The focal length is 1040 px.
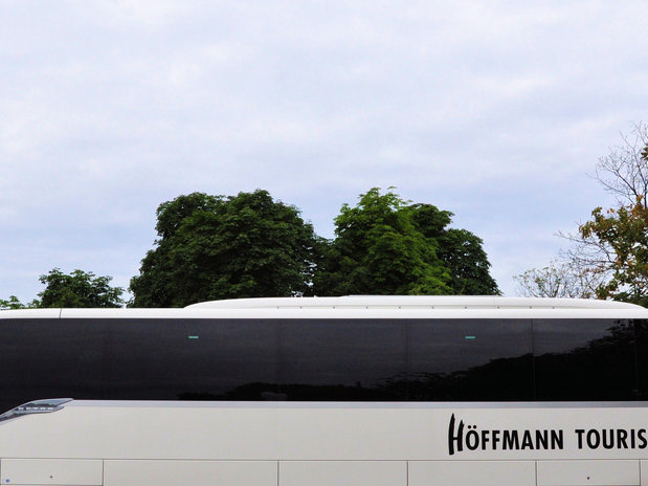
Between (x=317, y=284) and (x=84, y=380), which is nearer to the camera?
(x=84, y=380)

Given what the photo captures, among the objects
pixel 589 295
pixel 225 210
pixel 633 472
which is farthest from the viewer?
pixel 225 210

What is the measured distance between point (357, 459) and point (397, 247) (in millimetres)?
38381

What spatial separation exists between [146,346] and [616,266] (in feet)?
74.6

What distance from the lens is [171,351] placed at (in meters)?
13.0

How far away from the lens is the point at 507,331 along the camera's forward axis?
42.5 feet

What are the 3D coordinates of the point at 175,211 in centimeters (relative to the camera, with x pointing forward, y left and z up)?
(5640, 802, 171)

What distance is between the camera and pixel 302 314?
1311 centimetres

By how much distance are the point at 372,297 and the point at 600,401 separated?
3.16 metres

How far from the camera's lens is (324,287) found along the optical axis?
169 ft

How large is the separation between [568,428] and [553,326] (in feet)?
4.22

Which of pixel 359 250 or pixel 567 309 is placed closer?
pixel 567 309

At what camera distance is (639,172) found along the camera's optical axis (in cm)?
3687

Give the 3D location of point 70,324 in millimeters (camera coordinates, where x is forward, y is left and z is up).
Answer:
(13172, 3201, -1029)

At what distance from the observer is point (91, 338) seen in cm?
1307

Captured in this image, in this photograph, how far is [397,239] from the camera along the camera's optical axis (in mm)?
51460

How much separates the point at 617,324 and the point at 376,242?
38569 millimetres

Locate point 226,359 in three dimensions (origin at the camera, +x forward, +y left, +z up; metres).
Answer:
(12.94, 1.21, -1.46)

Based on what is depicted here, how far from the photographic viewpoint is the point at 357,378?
42.1 feet

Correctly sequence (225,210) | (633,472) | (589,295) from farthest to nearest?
(225,210), (589,295), (633,472)

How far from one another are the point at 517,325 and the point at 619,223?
21376 mm

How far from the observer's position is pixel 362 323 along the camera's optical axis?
13025 millimetres
